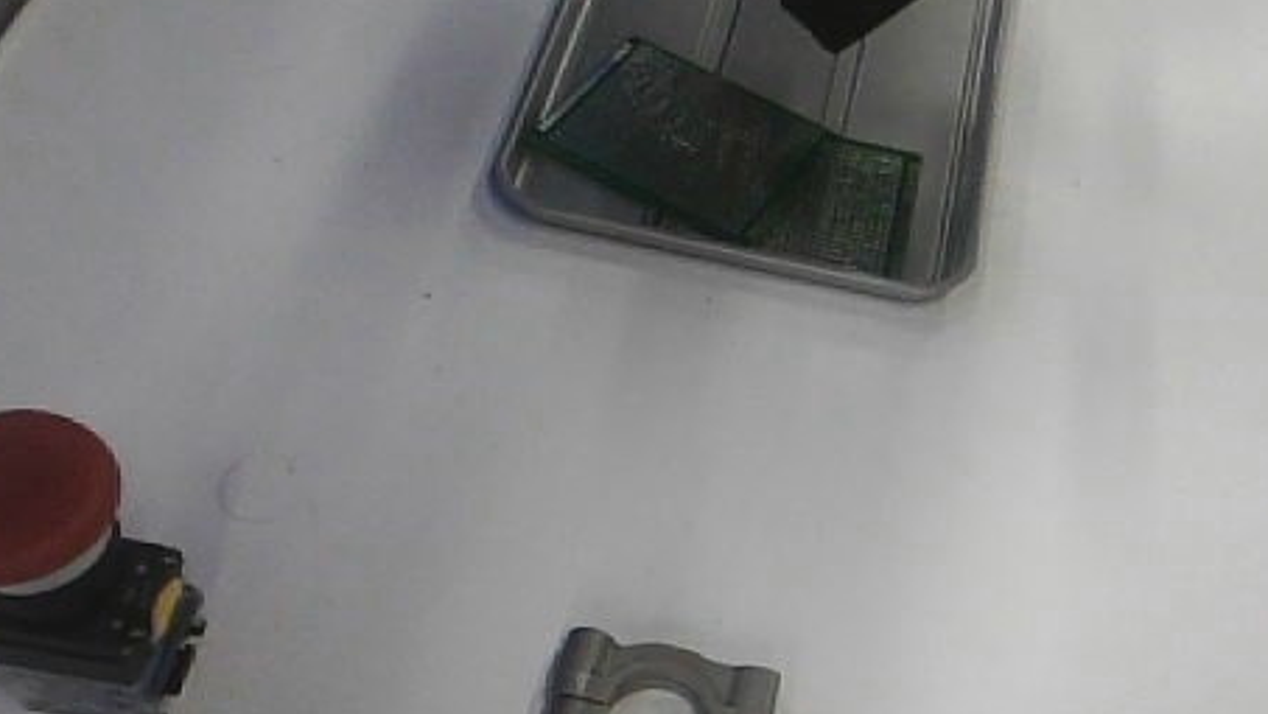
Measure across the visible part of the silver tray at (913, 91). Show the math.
True span ≈ 15.0 cm
Edge pixels: (529, 70), (990, 130)
Span in pixels = √((990 − 529)² + (130 − 70)²) = 465 px
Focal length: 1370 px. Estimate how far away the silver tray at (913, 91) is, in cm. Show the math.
Depth = focal length × true span / span in pixels = 1370 × 15.0 / 465 = 44.2 cm
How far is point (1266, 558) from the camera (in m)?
0.379
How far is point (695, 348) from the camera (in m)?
0.396
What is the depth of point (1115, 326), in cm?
41.8
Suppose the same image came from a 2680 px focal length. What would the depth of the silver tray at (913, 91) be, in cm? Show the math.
Depth = focal length × true span / span in pixels = 2680 × 15.0 / 465 = 86.5 cm
